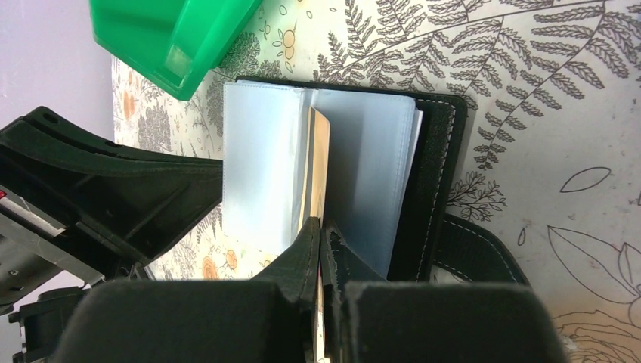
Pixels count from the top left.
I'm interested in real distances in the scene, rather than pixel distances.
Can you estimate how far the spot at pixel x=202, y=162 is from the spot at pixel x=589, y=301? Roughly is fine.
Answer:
I'd say 0.20 meters.
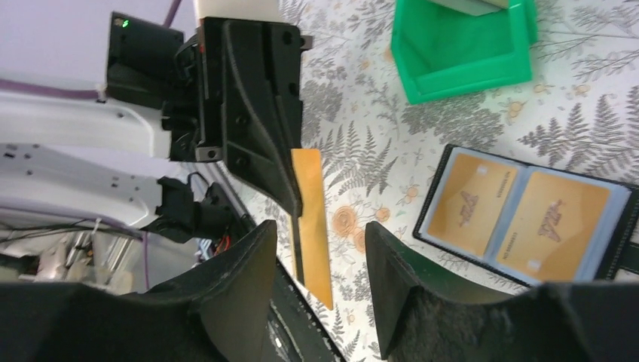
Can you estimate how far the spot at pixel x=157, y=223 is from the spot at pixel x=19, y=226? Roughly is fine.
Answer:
I'd say 0.45 meters.
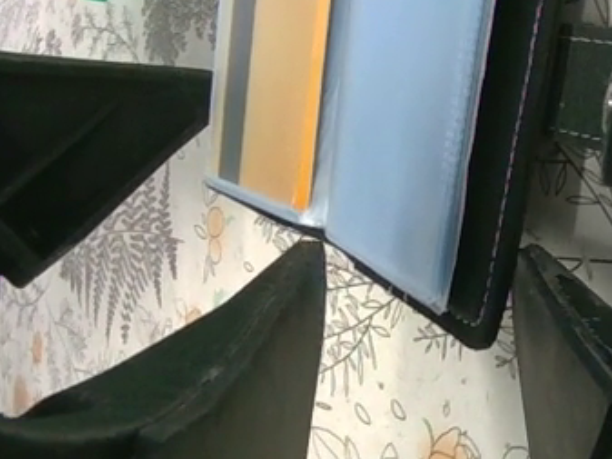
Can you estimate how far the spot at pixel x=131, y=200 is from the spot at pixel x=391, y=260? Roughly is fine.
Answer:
I'd say 0.21 meters.
